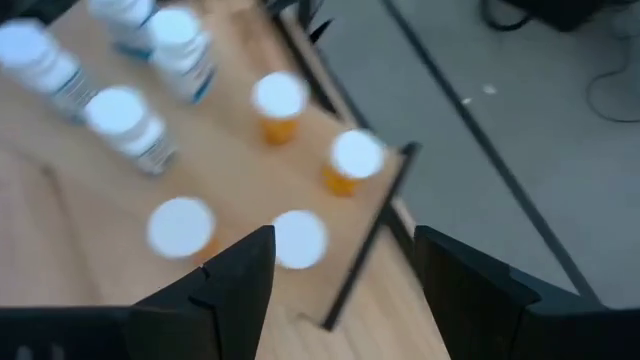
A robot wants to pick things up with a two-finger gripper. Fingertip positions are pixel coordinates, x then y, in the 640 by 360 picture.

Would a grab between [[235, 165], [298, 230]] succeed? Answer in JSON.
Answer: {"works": false, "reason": "finger_hits_object"}

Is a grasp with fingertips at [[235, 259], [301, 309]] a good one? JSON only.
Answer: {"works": false, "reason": "misses"}

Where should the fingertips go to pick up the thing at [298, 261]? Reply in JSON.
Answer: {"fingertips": [[264, 217], [326, 266]]}

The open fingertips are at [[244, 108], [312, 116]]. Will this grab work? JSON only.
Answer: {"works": true}

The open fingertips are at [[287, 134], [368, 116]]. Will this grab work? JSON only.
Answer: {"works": false, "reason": "finger_hits_object"}

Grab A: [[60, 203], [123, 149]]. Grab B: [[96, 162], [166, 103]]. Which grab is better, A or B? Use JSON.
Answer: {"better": "B", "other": "finger_hits_object"}

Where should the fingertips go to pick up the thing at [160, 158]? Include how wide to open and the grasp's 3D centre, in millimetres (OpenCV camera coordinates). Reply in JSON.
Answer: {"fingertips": [[98, 152], [167, 111]], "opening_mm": 63, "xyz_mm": [-152, -42, 268]}

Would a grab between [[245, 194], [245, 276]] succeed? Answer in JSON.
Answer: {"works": false, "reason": "misses"}

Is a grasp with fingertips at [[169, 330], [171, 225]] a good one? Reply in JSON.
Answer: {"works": false, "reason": "finger_hits_object"}

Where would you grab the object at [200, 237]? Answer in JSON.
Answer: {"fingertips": [[159, 267], [217, 203]]}

